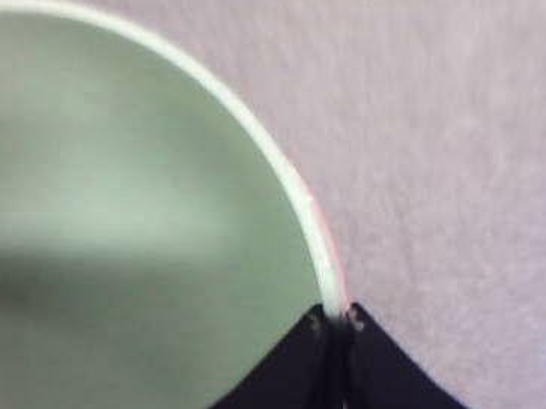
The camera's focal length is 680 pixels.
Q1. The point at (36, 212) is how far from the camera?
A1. approx. 17.6 centimeters

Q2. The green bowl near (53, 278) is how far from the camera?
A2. approx. 17.9 centimeters

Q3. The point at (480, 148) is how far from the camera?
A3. approx. 26.5 centimeters

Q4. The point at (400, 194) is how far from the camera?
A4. approx. 26.6 centimeters

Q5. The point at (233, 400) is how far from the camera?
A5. approx. 9.4 centimeters

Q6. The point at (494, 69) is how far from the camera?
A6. approx. 27.0 centimeters

